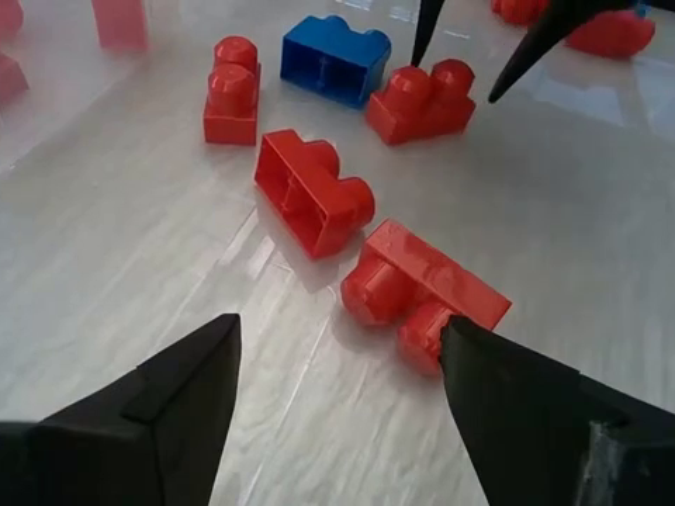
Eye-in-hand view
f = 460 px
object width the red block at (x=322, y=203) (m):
0.041
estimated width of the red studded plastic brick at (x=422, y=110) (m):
0.062
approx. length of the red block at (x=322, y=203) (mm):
67
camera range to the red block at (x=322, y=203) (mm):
208
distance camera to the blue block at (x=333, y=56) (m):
0.287
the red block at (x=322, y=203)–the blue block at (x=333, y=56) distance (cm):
13.0
